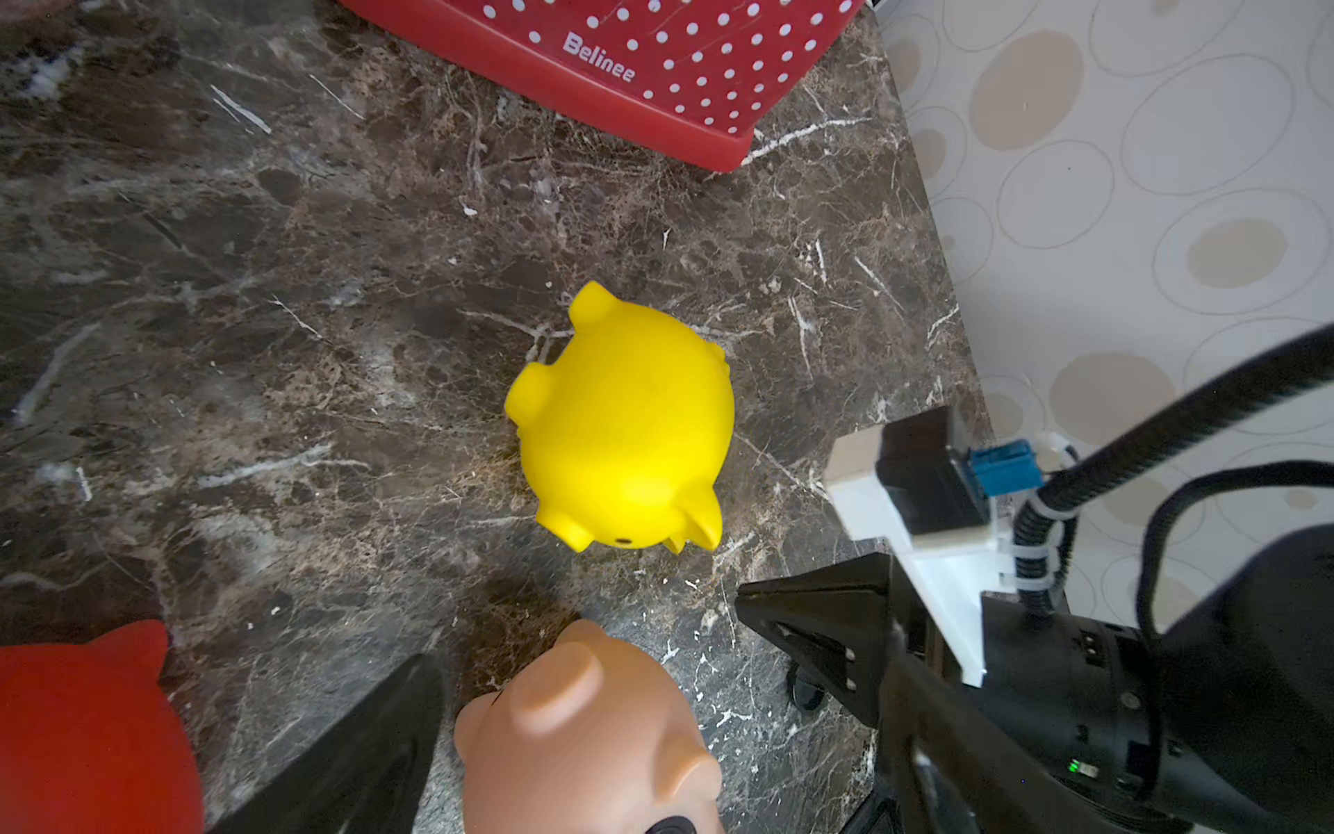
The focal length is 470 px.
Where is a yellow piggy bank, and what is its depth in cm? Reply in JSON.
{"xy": [622, 415], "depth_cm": 21.0}
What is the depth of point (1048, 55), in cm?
50.1
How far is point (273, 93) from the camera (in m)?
0.228
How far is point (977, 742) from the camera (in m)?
0.070
